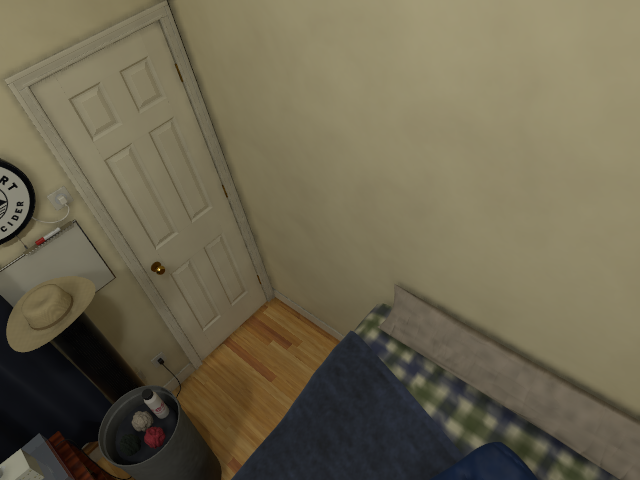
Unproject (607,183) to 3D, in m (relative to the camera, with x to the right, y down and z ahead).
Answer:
(0.733, -0.144, 1.276)

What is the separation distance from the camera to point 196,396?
3167mm

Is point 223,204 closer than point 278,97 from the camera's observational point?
No

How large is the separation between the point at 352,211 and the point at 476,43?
40.32 inches

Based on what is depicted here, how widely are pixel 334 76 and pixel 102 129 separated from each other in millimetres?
1103

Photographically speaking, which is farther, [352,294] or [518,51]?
[352,294]

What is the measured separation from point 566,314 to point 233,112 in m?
1.659

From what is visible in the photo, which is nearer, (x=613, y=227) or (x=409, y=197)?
(x=613, y=227)

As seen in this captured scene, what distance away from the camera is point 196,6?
2039mm

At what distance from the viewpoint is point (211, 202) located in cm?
282.1

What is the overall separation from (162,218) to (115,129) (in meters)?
0.552

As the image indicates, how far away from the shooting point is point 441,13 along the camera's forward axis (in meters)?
1.298

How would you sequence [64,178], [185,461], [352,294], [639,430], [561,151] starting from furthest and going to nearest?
[352,294], [185,461], [64,178], [639,430], [561,151]

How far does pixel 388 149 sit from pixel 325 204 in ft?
1.998

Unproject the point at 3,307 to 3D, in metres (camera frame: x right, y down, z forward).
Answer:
(-1.300, 0.277, 2.056)

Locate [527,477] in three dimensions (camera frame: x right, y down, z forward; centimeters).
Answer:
(69.9, 80.0, 168.5)

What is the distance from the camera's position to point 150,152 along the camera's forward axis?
2402 mm

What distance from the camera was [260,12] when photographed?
178.9cm

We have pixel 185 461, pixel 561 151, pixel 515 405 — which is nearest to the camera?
pixel 561 151

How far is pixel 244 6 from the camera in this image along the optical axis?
1829mm

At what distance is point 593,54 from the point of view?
43.50 inches

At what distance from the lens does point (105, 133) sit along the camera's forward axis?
7.219 feet

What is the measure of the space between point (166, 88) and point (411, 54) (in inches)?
52.23
